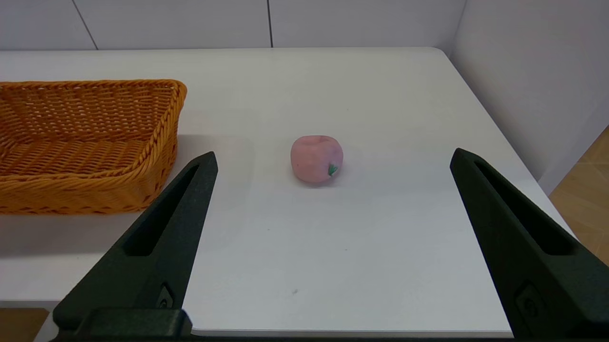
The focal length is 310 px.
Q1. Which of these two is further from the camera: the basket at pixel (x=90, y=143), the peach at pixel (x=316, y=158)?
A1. basket

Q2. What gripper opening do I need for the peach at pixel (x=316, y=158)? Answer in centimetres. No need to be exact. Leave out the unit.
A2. 6

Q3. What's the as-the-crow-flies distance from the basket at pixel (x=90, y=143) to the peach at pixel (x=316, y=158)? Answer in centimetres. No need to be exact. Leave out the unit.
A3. 35

